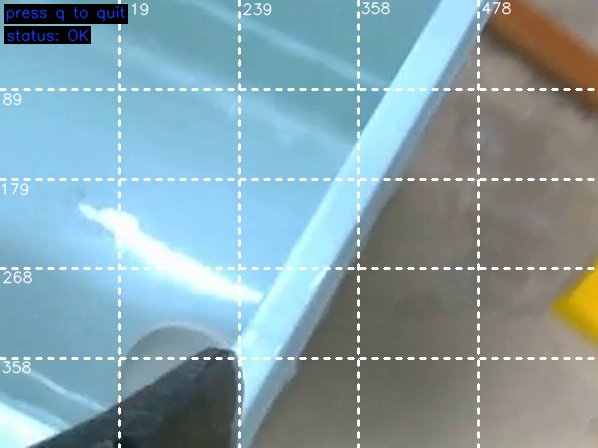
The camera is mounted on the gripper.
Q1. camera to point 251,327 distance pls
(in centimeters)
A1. 21.6

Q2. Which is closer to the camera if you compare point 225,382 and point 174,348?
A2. point 225,382

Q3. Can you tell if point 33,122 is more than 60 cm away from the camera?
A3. Nope

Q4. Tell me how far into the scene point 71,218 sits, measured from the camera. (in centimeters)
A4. 39.3

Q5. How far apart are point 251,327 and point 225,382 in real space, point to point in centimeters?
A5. 7.1

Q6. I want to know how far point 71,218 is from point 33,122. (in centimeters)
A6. 5.3

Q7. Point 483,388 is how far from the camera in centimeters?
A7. 35.1

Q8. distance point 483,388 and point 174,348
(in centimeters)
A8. 12.6

